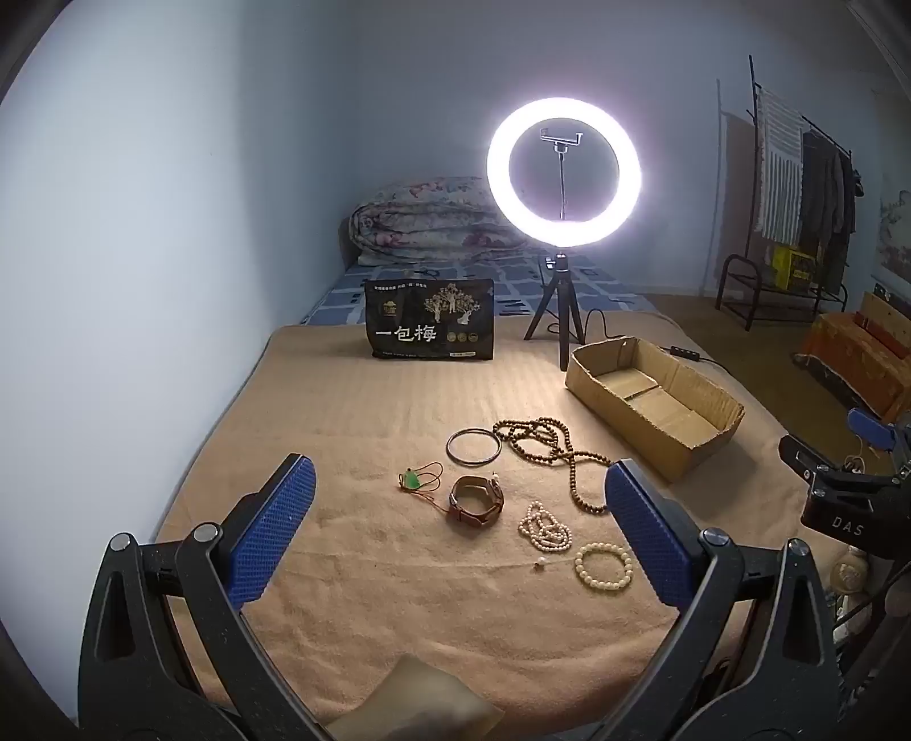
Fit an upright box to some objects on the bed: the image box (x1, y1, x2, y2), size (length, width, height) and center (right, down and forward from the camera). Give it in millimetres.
1. brown leather watch: [448, 474, 504, 528]; [61, 57, 18]; [23, 143, 363] mm

